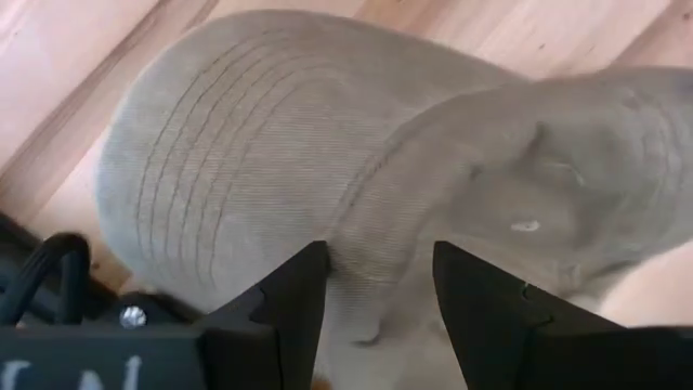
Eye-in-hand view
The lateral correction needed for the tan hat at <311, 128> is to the left.
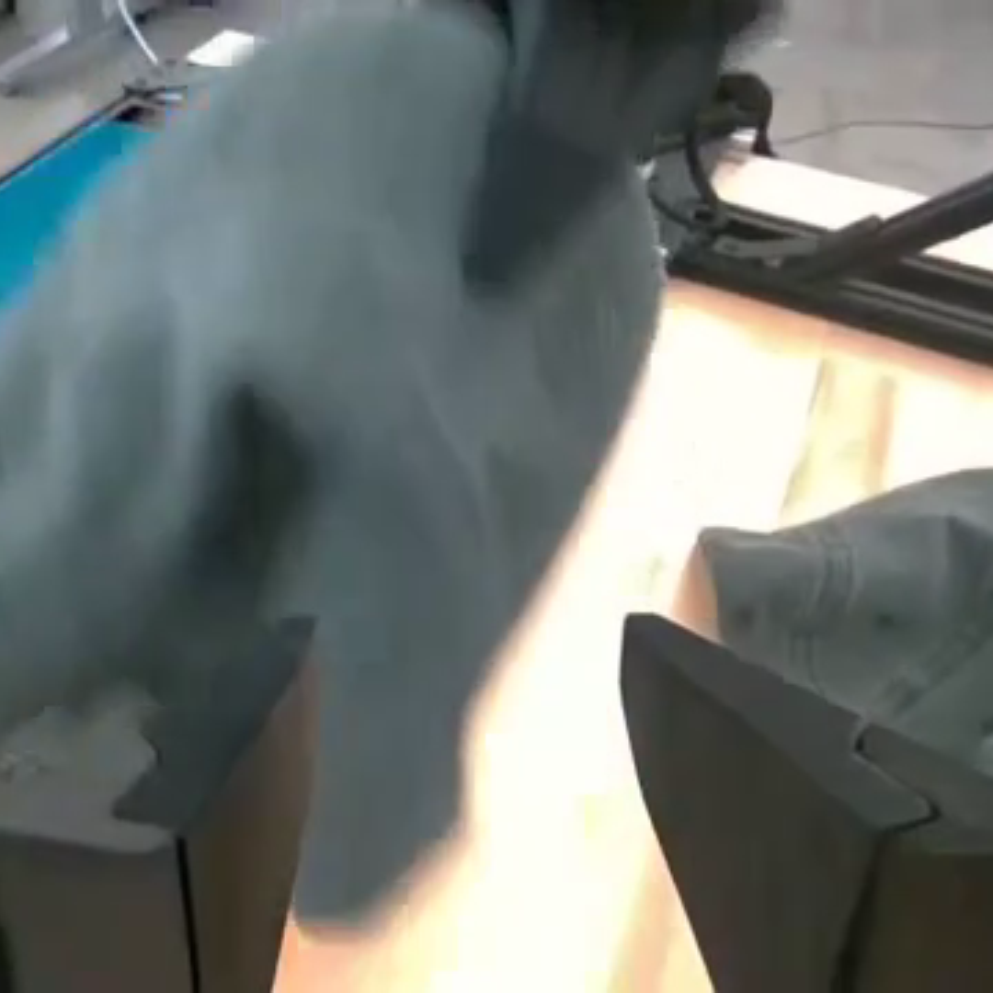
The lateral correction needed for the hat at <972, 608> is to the right.
